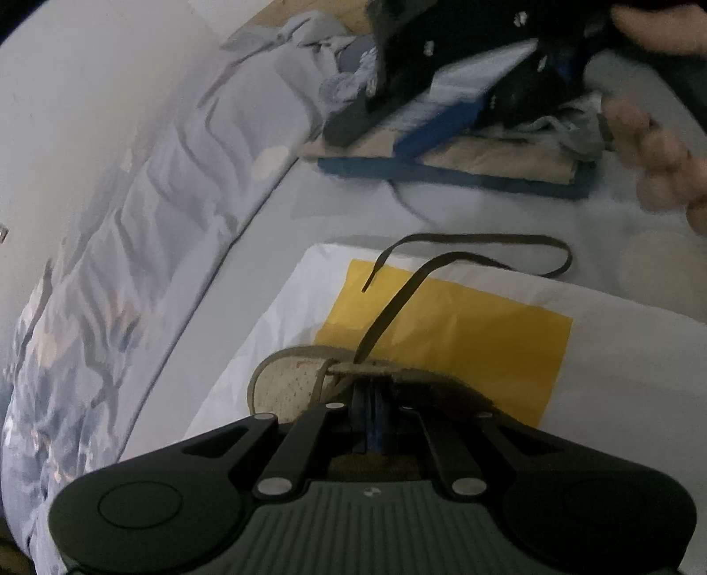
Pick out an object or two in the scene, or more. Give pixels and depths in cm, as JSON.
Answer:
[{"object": "shoe", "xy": [309, 381], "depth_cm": 21.8}, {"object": "yellow panel", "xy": [463, 341], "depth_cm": 21.3}, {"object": "bag", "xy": [618, 354], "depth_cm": 15.1}]

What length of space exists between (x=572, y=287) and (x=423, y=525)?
0.573ft

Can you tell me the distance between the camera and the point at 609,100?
8.4cm

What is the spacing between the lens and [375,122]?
4.53 inches

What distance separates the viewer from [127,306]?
1.770 feet

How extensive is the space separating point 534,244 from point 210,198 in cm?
64.6

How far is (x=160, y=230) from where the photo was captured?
590 mm

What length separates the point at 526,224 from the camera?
0.263 metres

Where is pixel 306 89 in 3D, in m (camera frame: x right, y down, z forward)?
(-0.157, -0.533, 0.660)

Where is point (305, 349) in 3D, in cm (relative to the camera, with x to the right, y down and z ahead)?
(-4.9, 2.9, 24.2)

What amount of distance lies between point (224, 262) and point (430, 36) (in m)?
0.496

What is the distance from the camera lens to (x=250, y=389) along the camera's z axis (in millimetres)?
246

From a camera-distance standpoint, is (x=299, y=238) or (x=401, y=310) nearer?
(x=401, y=310)

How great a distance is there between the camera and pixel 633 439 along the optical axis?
0.415 ft

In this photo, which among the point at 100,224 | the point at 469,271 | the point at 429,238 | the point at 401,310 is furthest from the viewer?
the point at 100,224

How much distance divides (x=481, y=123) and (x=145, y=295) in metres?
0.654

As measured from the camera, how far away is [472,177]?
311mm
